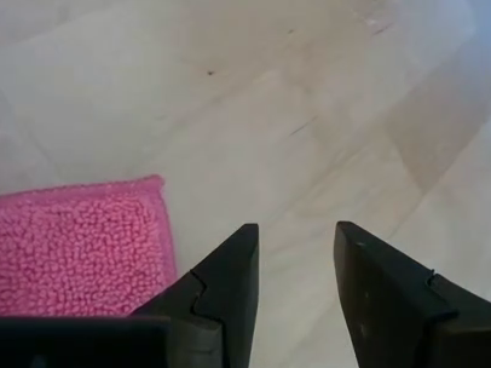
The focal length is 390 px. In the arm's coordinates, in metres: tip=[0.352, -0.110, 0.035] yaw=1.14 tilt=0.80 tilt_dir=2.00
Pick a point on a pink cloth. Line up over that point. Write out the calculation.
Pink cloth: at (68, 240)
Going straight down, the gripper lands at: (232, 243)
Gap right in the image ≈ -0.053 m
Gap up in the image ≈ 0.000 m
Image right, in the arm's axes = (cos(yaw), sin(yaw)) = (cos(1.14), sin(1.14)) = (0.418, 0.909)
Image up, in the arm's axes = (-sin(yaw), cos(yaw)) = (-0.909, 0.418)
Move = gap right * image right + gap up * image up = -0.053 * (0.418, 0.909) + 0.000 * (-0.909, 0.418) = (-0.022, -0.048) m
Target = tip + move = (0.352, -0.110) + (-0.022, -0.048) = (0.330, -0.158) m
Distance to move = sqrt((-0.022)^2 + (-0.048)^2) = 0.053 m
Lined up before the move (within 0.02 m)? 0.053 >= 0.02, so no
